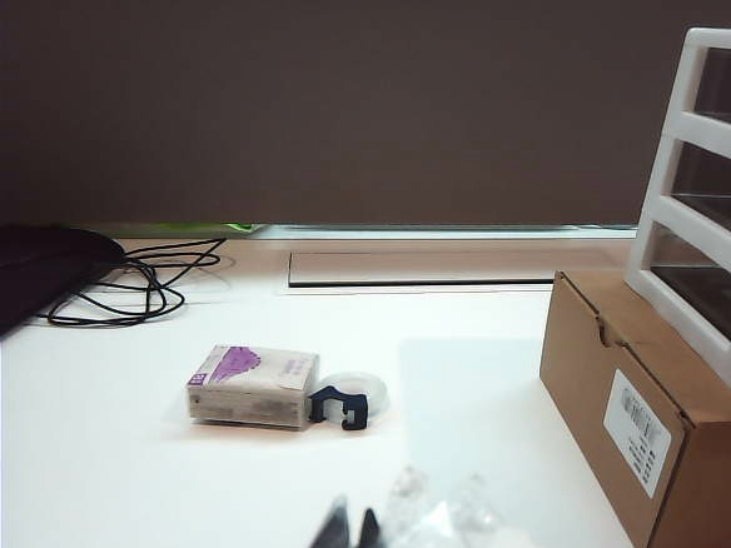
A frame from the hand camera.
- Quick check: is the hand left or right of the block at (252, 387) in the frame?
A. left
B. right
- B.
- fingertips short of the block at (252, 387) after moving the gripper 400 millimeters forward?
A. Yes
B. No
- B.
